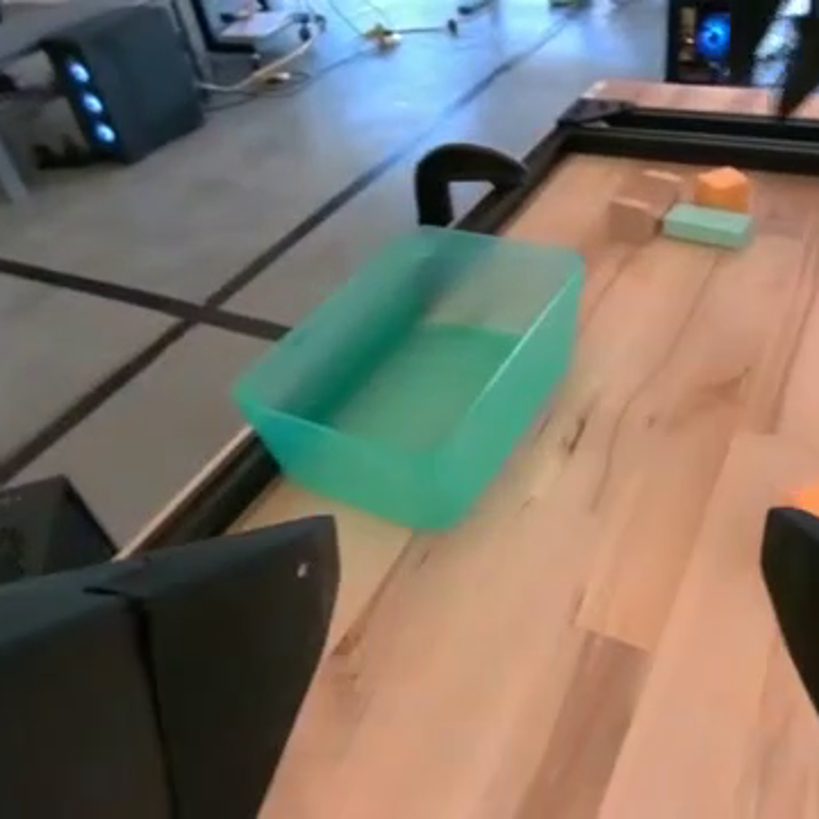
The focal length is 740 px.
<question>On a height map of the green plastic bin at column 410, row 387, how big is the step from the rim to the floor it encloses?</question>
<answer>6.5 cm</answer>
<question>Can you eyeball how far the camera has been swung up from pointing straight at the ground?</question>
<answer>49°</answer>
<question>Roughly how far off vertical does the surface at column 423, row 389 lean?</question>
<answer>89°</answer>
